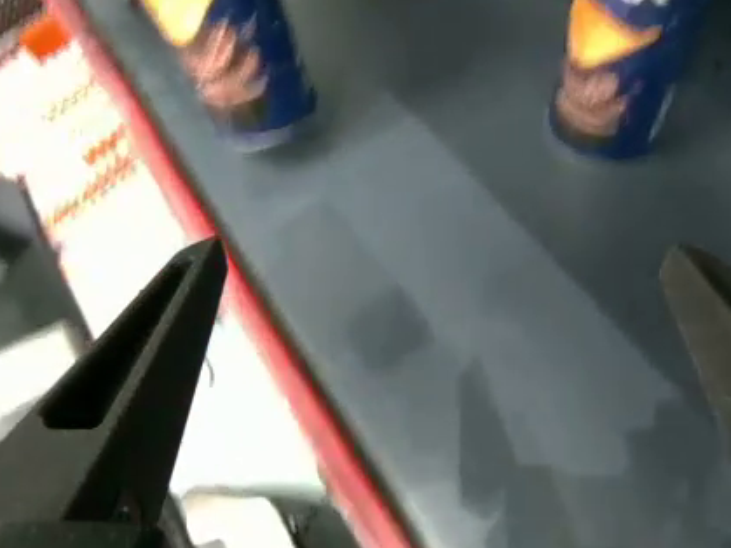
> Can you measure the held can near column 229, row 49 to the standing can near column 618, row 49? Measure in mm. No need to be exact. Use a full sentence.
As the crow flies, the held can near column 229, row 49 to the standing can near column 618, row 49 is 191 millimetres.
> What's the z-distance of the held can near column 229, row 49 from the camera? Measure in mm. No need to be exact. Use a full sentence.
The estimated depth of the held can near column 229, row 49 from the camera is 300 millimetres.
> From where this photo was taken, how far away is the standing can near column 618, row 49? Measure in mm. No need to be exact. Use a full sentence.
The z-distance from the camera to the standing can near column 618, row 49 is 247 millimetres.
